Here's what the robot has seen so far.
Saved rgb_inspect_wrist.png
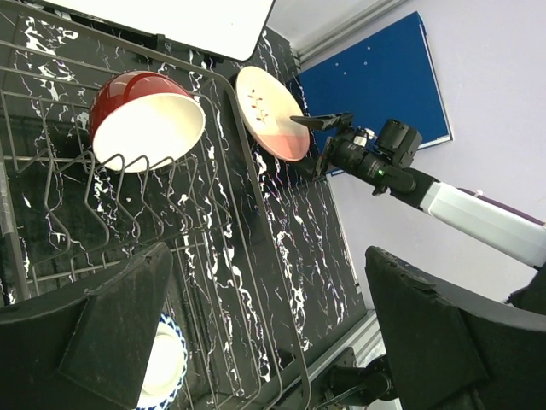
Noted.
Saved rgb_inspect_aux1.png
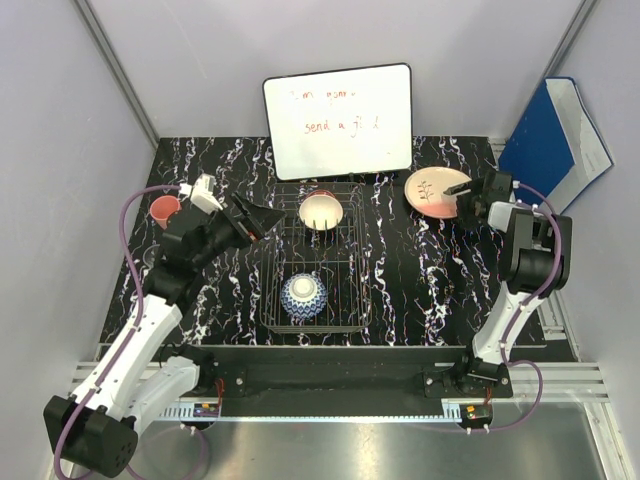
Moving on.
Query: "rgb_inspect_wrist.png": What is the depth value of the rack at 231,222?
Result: 52.1 cm
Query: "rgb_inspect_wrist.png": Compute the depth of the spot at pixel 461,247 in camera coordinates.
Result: 75.5 cm
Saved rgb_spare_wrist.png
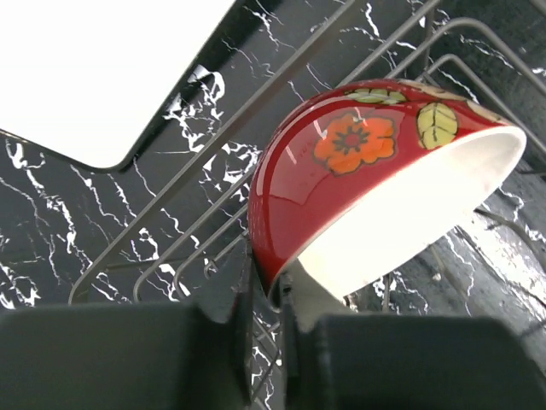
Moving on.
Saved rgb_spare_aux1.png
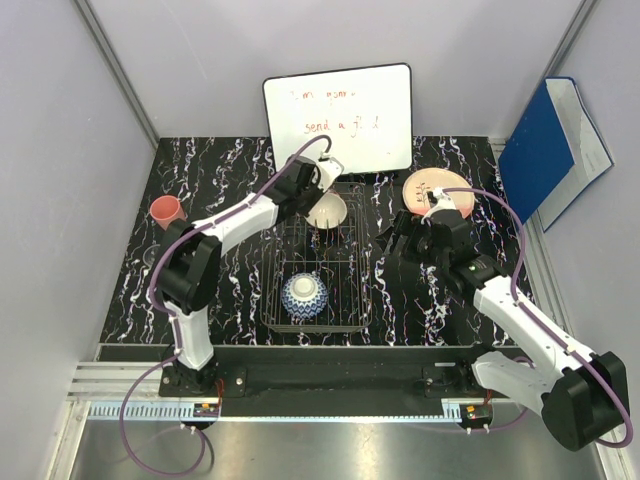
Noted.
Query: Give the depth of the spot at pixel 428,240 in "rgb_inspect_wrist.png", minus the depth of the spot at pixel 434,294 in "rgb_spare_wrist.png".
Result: 58.0 cm
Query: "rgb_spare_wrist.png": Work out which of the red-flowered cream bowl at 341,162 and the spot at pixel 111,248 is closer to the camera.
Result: the red-flowered cream bowl at 341,162
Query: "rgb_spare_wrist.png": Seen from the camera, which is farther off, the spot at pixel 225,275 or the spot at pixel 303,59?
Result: the spot at pixel 303,59
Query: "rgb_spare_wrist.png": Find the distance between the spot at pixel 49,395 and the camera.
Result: 2.9 cm
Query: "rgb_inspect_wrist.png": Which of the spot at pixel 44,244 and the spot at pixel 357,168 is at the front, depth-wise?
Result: the spot at pixel 44,244
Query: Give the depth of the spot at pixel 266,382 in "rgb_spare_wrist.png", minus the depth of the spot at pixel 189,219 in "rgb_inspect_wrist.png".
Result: -19.8 cm
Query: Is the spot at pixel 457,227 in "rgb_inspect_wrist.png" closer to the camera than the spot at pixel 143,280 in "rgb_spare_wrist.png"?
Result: no
